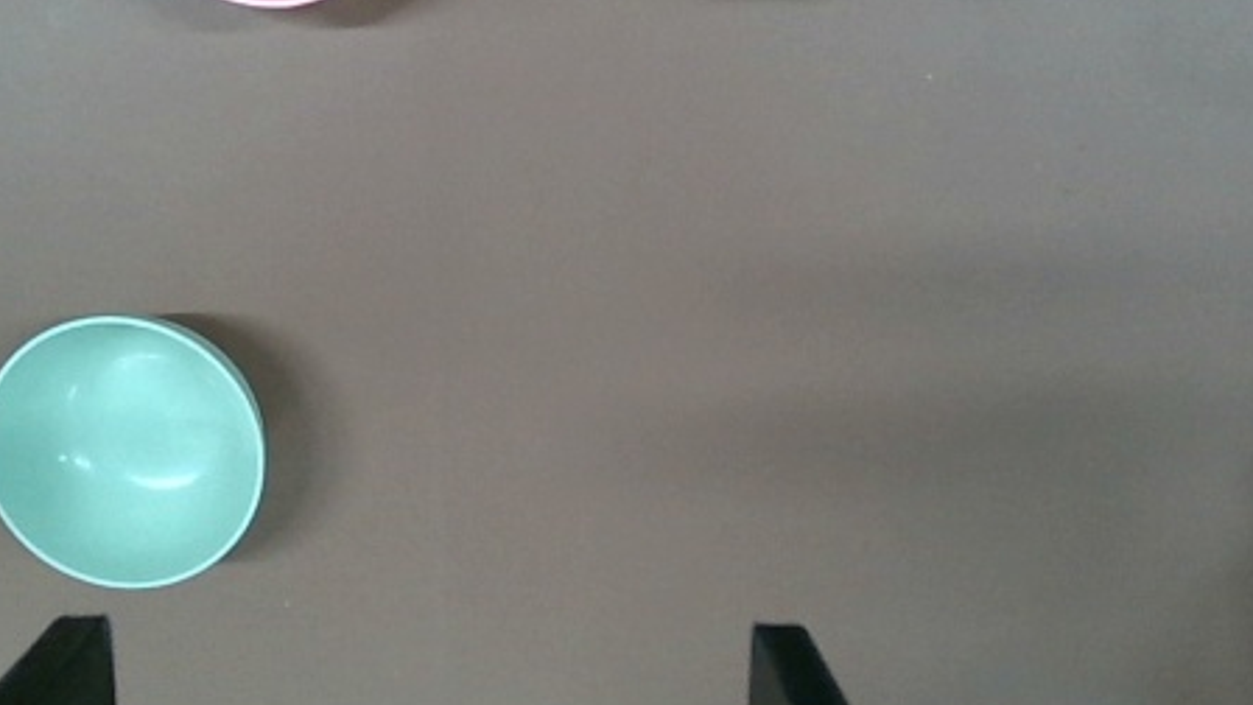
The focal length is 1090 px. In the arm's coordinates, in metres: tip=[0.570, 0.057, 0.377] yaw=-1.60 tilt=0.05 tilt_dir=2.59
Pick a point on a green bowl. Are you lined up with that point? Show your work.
Green bowl: at (118, 429)
Spot straight below the gripper: (503, 250)
Offset right in the image ≈ -0.198 m
Offset up in the image ≈ -0.091 m
Image right, in the arm's axes = (cos(yaw), sin(yaw)) = (cos(-1.60), sin(-1.60)) = (-0.029, -1.000)
Image up, in the arm's axes = (-sin(yaw), cos(yaw)) = (1.000, -0.029)
Move = offset right · image right + offset up · image up = -0.198 · (-0.029, -1.000) + (-0.091) · (1.000, -0.029) = (-0.085, 0.201) m
Goal = tip + move = (0.570, 0.057) + (-0.085, 0.201) = (0.485, 0.258) m
Length of the move = √((-0.085)² + 0.201²) = 0.218 m
Lined up (within 0.02 m)? 0.218 ≥ 0.02, so no
